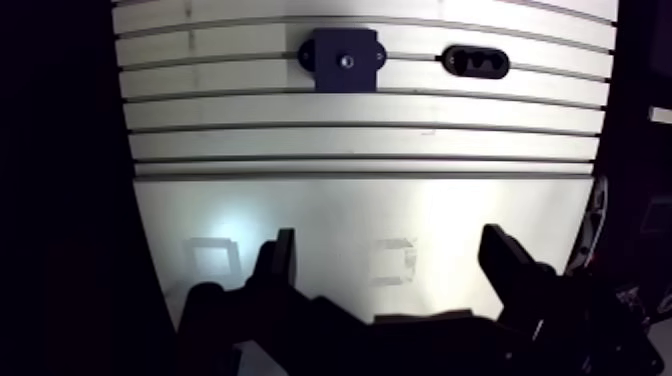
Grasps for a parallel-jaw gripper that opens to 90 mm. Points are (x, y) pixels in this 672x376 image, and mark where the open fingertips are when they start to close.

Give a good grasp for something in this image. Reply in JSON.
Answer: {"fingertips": [[309, 59], [381, 60]]}

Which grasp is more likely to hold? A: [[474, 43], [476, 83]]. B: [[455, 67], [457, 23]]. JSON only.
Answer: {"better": "A", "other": "slips"}

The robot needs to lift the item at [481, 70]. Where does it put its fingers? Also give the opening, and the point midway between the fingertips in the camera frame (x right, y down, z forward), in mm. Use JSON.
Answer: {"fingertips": [[476, 84], [479, 41]], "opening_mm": 63, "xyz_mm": [222, -182, 490]}

